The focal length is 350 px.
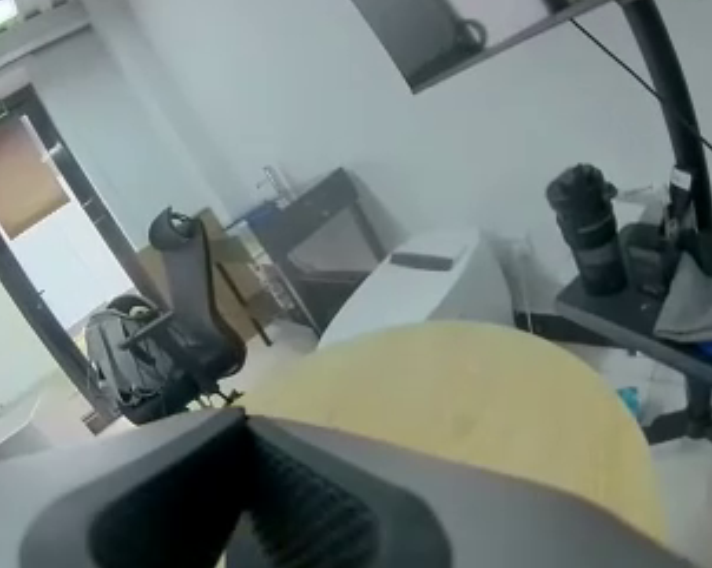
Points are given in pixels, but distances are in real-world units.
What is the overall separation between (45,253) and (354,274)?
199.9 cm

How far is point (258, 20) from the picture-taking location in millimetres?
1030

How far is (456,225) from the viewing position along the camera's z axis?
1163 mm

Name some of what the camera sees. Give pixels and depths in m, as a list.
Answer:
- table (498, 392): 0.361 m

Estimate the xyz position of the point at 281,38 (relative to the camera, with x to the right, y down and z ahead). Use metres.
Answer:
(-0.213, -0.848, 1.041)

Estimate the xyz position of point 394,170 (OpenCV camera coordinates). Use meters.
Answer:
(0.138, -0.368, 1.167)

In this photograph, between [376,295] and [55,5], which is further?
[55,5]

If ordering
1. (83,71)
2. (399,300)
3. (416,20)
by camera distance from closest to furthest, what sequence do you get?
(416,20) → (399,300) → (83,71)

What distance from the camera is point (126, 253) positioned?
6.704 feet

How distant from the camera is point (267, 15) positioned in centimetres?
99.4

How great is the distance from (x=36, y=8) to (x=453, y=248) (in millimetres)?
2658

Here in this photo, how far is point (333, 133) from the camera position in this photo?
122.1 centimetres

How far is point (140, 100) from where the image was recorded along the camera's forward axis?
1738 millimetres

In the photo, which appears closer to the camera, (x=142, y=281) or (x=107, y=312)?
(x=107, y=312)

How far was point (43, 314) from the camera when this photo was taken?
175.3 centimetres

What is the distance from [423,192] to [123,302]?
1124 mm

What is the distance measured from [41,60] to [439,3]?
246.9 centimetres

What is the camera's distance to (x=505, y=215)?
1.02m
